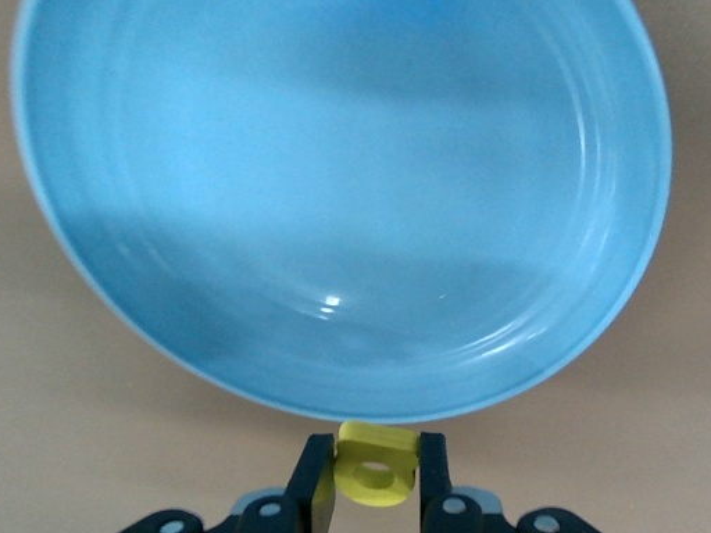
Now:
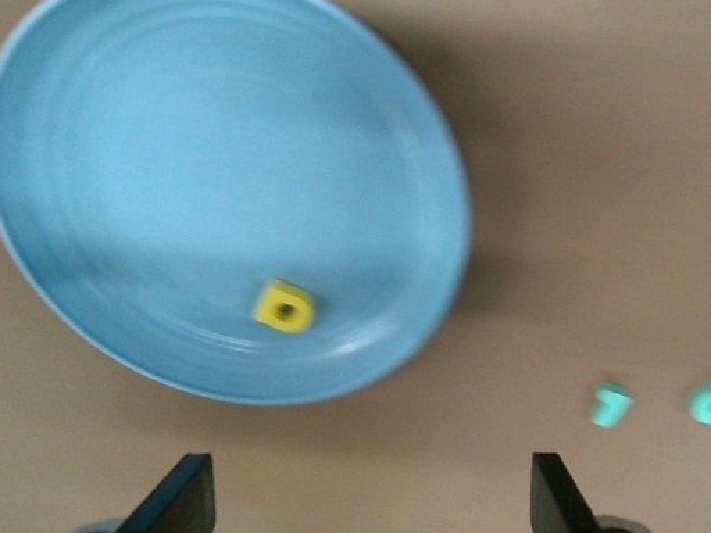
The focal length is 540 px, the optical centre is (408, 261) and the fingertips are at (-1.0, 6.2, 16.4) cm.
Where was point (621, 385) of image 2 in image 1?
out of view
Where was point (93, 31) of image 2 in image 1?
out of view
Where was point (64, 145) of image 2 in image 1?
[123, 99]
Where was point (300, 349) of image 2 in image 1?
[411, 356]
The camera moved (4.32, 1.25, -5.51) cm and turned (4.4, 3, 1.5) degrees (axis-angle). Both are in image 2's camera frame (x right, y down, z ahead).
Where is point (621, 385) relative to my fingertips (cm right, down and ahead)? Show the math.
In image 1: out of view, so can't triangulate
Depth by eye ≈ 29.4 cm
Right of the camera = (x - centre x) * depth / focal length = (621 - 408) * 29.4 / 540 = 11.6 cm
Down from the camera = (y - centre y) * depth / focal length = (385 - 261) * 29.4 / 540 = 6.8 cm
From the fingertips = (right, down, depth) - fingertips = (11.6, 6.8, 29.4) - (-1.0, 6.2, 16.4) = (12.6, 0.6, 13.0) cm
Between the fingers? no
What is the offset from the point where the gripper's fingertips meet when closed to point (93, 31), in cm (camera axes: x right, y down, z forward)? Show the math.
In image 1: out of view, so can't triangulate
Depth by eye ≈ 19.9 cm
Right of the camera ≈ -11.7 cm
Down from the camera ≈ -8.6 cm
From the fingertips = (right, down, depth) - fingertips = (-11.7, -8.6, 19.9) - (-1.0, 6.2, 16.4) = (-10.7, -14.8, 3.5) cm
Between the fingers? no
